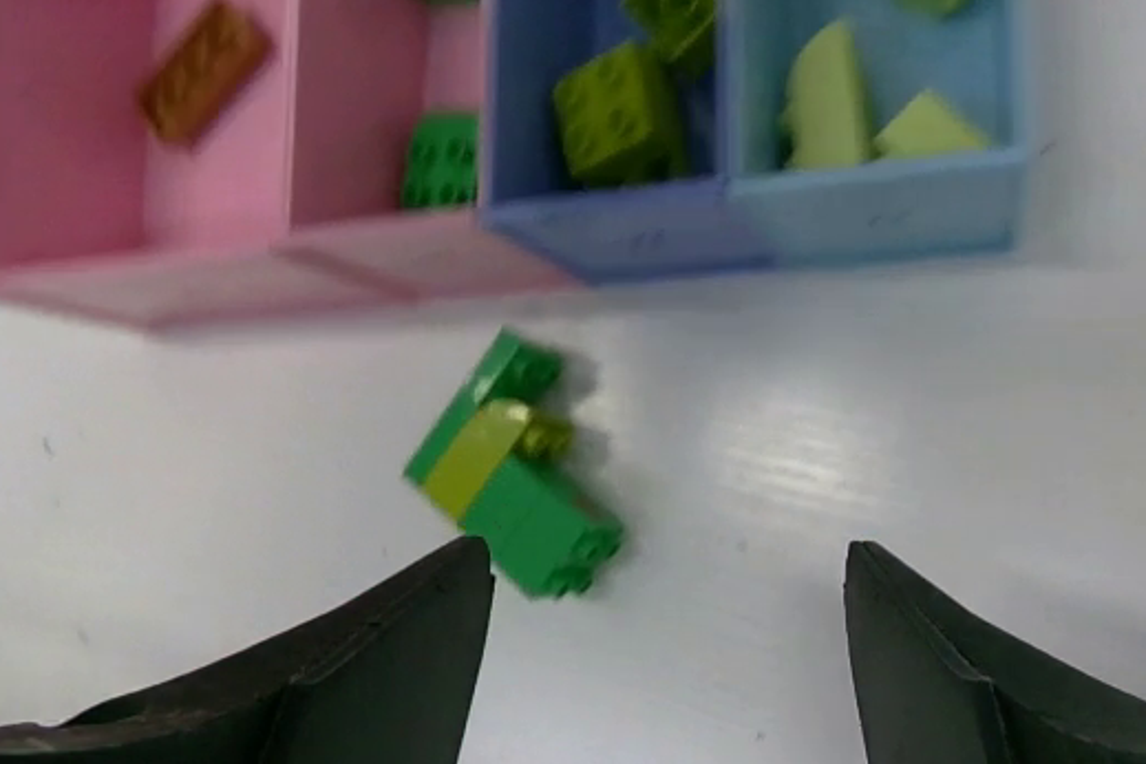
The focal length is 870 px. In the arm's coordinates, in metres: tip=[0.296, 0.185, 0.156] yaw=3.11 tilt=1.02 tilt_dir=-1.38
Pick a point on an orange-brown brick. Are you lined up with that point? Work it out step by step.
Orange-brown brick: at (224, 47)
Where the gripper would land if lowered straight down: (830, 555)
Gap right in the image: about -0.252 m
Gap up in the image: about 0.213 m
Image right, in the arm's axes = (cos(yaw), sin(yaw)) = (cos(3.11), sin(3.11)) = (-1.000, 0.032)
Image up, in the arm's axes = (-sin(yaw), cos(yaw)) = (-0.032, -1.000)
Move = gap right * image right + gap up * image up = -0.252 * (-1.000, 0.032) + 0.213 * (-0.032, -1.000) = (0.245, -0.221) m
Target = tip + move = (0.296, 0.185) + (0.245, -0.221) = (0.541, -0.036) m
Distance to move = sqrt(0.245^2 + (-0.221)^2) = 0.330 m
Lined up (within 0.02 m)? 0.330 >= 0.02, so no
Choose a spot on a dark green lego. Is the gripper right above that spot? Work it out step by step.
Dark green lego: at (670, 1)
Where the gripper would land if lowered straight down: (830, 555)
Gap right in the image: about -0.045 m
Gap up in the image: about 0.185 m
Image right, in the arm's axes = (cos(yaw), sin(yaw)) = (cos(3.11), sin(3.11)) = (-1.000, 0.032)
Image up, in the arm's axes = (-sin(yaw), cos(yaw)) = (-0.032, -1.000)
Move = gap right * image right + gap up * image up = -0.045 * (-1.000, 0.032) + 0.185 * (-0.032, -1.000) = (0.039, -0.186) m
Target = tip + move = (0.296, 0.185) + (0.039, -0.186) = (0.335, -0.001) m
Distance to move = sqrt(0.039^2 + (-0.186)^2) = 0.190 m
Lined up (within 0.02 m)? 0.190 >= 0.02, so no
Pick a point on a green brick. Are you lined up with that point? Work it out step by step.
Green brick: at (617, 107)
Where the gripper would land if lowered straight down: (830, 555)
Gap right in the image: about -0.053 m
Gap up in the image: about 0.136 m
Image right, in the arm's axes = (cos(yaw), sin(yaw)) = (cos(3.11), sin(3.11)) = (-1.000, 0.032)
Image up, in the arm's axes = (-sin(yaw), cos(yaw)) = (-0.032, -1.000)
Move = gap right * image right + gap up * image up = -0.053 * (-1.000, 0.032) + 0.136 * (-0.032, -1.000) = (0.049, -0.138) m
Target = tip + move = (0.296, 0.185) + (0.049, -0.138) = (0.345, 0.047) m
Distance to move = sqrt(0.049^2 + (-0.138)^2) = 0.146 m
Lined up (within 0.02 m)? 0.146 >= 0.02, so no
